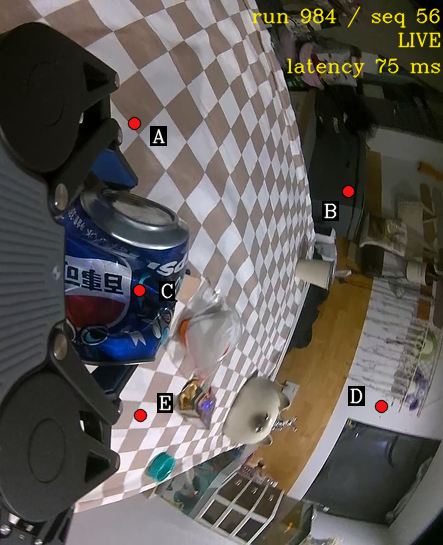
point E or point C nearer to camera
It's point C.

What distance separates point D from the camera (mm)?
1054 millimeters or so.

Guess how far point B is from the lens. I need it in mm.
Somewhere near 1285 millimeters.

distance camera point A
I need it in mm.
The depth is 161 millimeters.

